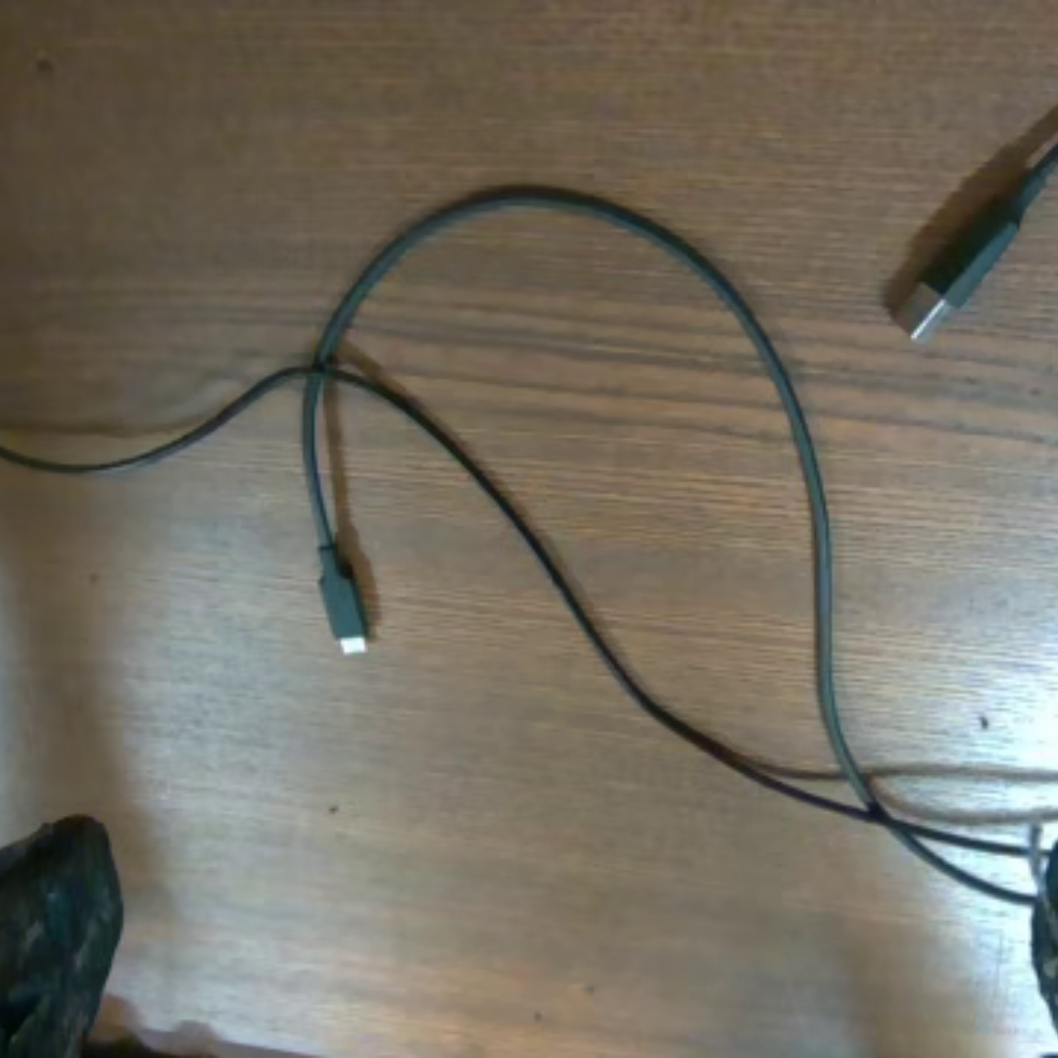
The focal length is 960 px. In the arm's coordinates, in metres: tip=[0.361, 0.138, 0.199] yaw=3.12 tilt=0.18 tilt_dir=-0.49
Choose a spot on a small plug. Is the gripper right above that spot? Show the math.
Small plug: at (962, 263)
Going straight down, the gripper lands at: (700, 412)
Gap right in the picture ≈ 0.068 m
Gap up in the picture ≈ 0.045 m
Picture right, in the arm's axes = (cos(yaw), sin(yaw)) = (cos(3.12), sin(3.12)) = (-1.000, 0.022)
Picture up, in the arm's axes = (-sin(yaw), cos(yaw)) = (-0.022, -1.000)
Move = gap right × picture right + gap up × picture up = 0.068 × (-1.000, 0.022) + 0.045 × (-0.022, -1.000) = (-0.069, -0.044) m
Goal = tip + move = (0.361, 0.138) + (-0.069, -0.044) = (0.292, 0.094) m
Distance to move = √((-0.069)² + (-0.044)²) = 0.082 m
Lined up (within 0.02 m)? 0.082 ≥ 0.02, so no
